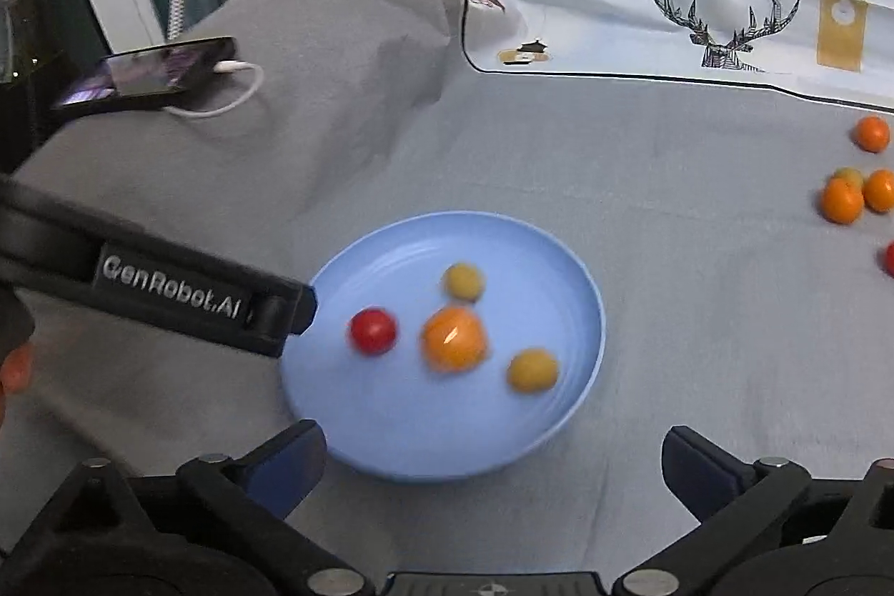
Query: Which way in the image, up or down, should the robot move the orange fruit at pixel [455, 339] to put it at the light blue plate at pixel [536, 245]?
Result: up
Query: Is the orange fruit at pixel [455, 339] narrow enough for the fingers, given they open to 2cm? Reply YES or NO.
Result: NO
